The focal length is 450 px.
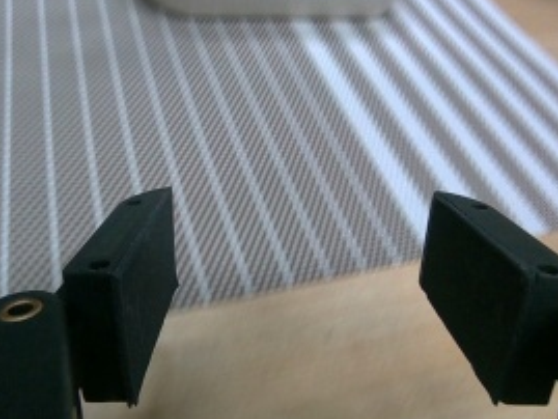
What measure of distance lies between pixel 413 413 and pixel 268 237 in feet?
0.214

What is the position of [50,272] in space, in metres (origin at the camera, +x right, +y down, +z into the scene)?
(-0.064, 0.018, 0.124)

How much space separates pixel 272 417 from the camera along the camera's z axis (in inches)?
4.44

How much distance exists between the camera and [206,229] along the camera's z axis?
14.4 cm

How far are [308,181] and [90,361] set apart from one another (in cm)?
10.8

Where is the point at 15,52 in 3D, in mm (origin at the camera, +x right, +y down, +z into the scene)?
(-105, -62, 174)

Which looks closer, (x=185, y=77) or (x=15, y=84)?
(x=15, y=84)

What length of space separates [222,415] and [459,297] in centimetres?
6.3

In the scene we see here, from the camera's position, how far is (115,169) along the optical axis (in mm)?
150

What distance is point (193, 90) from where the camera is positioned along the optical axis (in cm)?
18.3

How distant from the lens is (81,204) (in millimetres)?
139

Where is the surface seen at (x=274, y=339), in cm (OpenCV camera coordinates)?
(-0.1, 3.6, 12.6)

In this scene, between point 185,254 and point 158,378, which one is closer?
point 158,378

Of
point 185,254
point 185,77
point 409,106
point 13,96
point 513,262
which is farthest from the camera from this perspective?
point 409,106

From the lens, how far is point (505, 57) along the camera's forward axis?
25.5cm

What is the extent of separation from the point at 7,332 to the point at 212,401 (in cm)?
6.4

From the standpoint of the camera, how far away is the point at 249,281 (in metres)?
0.136

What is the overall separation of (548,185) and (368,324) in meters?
0.113

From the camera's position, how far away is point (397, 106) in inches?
8.05

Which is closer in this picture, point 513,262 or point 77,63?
point 513,262

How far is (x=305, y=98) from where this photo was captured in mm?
194

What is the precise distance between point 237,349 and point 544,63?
0.245m

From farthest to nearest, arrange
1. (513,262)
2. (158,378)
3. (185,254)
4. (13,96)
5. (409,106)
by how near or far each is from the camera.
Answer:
(409,106) → (13,96) → (185,254) → (158,378) → (513,262)
